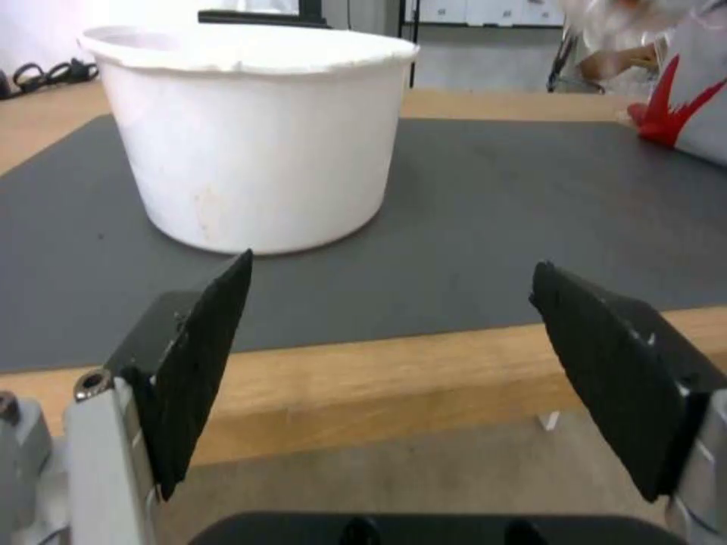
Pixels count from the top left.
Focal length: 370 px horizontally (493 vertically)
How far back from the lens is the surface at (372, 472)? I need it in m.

1.061 metres

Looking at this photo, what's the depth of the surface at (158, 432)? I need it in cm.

8.0 centimetres

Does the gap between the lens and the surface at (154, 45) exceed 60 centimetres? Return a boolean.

false

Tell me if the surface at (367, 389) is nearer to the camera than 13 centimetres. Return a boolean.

false

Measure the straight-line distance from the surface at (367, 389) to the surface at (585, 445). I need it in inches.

51.1 inches

